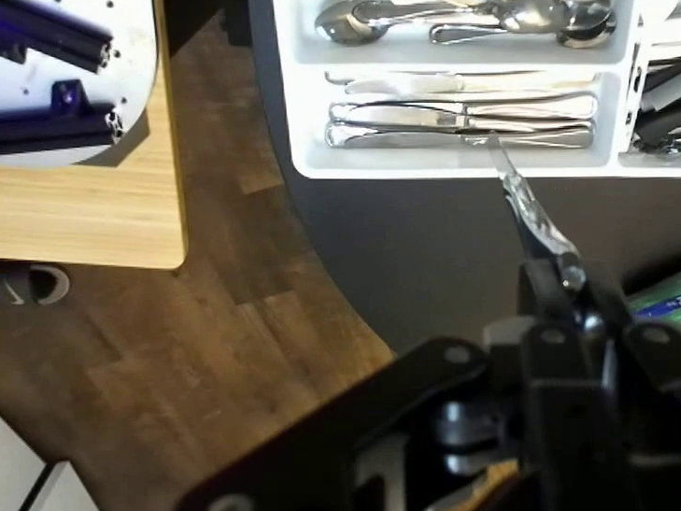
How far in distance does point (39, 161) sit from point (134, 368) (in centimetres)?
130.8

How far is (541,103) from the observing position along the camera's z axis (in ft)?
1.906

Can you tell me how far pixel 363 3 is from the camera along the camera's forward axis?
1.815 feet

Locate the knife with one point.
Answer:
[534,214]

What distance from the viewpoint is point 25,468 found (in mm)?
2025

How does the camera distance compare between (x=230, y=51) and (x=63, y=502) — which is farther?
(x=63, y=502)

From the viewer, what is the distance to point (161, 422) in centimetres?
198.7

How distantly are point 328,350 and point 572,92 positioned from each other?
1309mm

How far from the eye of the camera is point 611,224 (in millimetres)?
650

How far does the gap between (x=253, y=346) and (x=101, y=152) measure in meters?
1.201

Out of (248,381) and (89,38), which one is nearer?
(89,38)

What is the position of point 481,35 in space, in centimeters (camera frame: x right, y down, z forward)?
(11.7, -18.4, 55.7)

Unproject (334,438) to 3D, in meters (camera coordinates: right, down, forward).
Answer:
(-0.001, 0.026, 0.100)

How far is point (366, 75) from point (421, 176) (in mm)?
97

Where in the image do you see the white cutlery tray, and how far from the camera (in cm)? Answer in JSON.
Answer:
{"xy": [453, 58], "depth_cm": 55.1}

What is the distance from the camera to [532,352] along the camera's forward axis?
0.119m

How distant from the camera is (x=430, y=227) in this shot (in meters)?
0.673

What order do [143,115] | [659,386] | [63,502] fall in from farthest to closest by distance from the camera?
1. [63,502]
2. [143,115]
3. [659,386]

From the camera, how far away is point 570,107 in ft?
1.904
